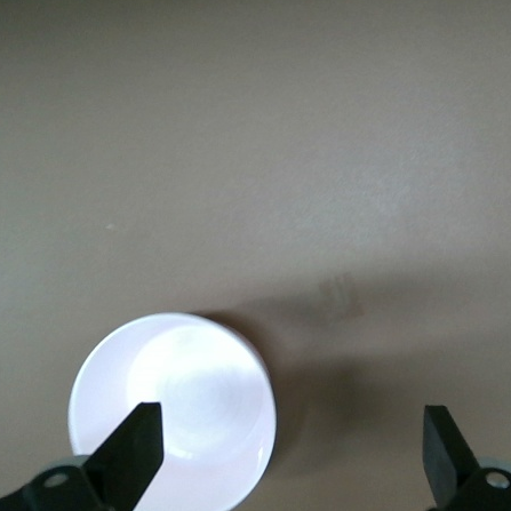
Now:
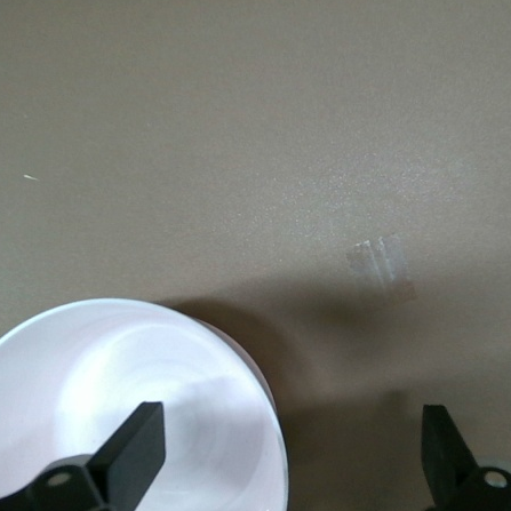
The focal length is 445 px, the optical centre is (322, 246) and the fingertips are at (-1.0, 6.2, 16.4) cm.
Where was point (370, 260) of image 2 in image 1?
[334, 289]
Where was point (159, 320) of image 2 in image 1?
[194, 324]
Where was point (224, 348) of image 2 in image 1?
[237, 341]
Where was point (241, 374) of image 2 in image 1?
[248, 357]
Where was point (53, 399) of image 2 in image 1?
[127, 380]
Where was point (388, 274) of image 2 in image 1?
[344, 300]
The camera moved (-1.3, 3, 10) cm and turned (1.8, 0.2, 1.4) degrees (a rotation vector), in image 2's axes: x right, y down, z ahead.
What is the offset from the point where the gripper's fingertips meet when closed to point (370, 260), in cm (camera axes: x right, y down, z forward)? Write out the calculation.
In image 1: (334, 289)
Lens distortion: small
Corrected for the turn = (334, 289) rotated by (-1.8, -0.2, -1.4) degrees = (334, 303)
Shift in y = 303 − 260 = 43 px
Pixels from centre = 303 − 246 = 57 px
Depth = (focal length × move down − pixels from centre × move ahead) / shift = (445 × 3 − 57 × 10) / 43 = (1335 − 570) / 43 = 765 / 43 = 17.8 cm
Right of the camera = (x − centre x) × depth / focal length = (370 − 322) × 17.8 / 445 = 1.9 cm
Down from the camera = (y − centre y) × depth / focal length = (260 − 246) × 17.8 / 445 = 0.6 cm
Offset = (right, down, depth) − fingertips = (1.9, 0.6, 17.8) − (-1.0, 6.2, 16.4) = (2.9, -5.6, 1.4) cm
Between the fingers? no
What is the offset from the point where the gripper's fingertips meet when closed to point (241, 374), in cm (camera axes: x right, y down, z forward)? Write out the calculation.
In image 1: (248, 357)
Lens distortion: small
Corrected for the turn = (248, 357) rotated by (-1.8, -0.2, -1.4) degrees = (249, 374)
Shift in x = 249 − 241 = 8 px, too small to triangulate
Estimated depth ≈ 18.4 cm
Right of the camera = (x − centre x) × depth / focal length = (241 − 322) × 18.4 / 445 = -3.3 cm
Down from the camera = (y − centre y) × depth / focal length = (374 − 246) × 18.4 / 445 = 5.3 cm
Offset = (right, down, depth) − fingertips = (-3.3, 5.3, 18.4) − (-1.0, 6.2, 16.4) = (-2.3, -0.9, 2.0) cm
Between the fingers? no
